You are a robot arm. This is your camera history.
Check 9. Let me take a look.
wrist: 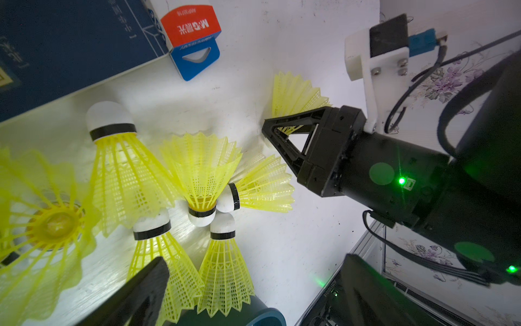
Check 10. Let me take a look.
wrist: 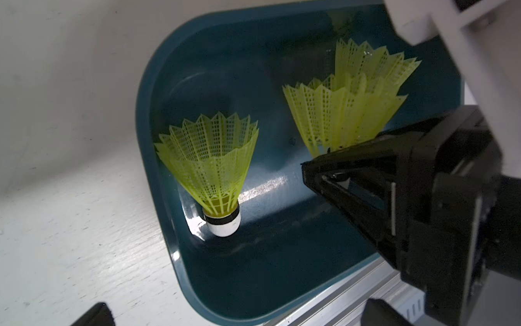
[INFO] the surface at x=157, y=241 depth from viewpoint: 18.5 cm
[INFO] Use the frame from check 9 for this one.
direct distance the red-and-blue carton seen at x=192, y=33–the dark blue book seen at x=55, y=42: 8.3 cm
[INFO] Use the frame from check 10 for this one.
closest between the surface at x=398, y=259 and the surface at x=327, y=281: the surface at x=398, y=259
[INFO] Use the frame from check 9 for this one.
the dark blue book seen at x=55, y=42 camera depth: 10.9 cm
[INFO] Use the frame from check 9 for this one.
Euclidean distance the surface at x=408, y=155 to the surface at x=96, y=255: 24.9 cm
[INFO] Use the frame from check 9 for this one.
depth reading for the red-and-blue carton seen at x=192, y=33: 14.5 cm
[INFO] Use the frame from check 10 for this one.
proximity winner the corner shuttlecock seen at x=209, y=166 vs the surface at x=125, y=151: the corner shuttlecock seen at x=209, y=166
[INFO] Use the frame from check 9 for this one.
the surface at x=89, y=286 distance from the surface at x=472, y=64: 63.6 cm
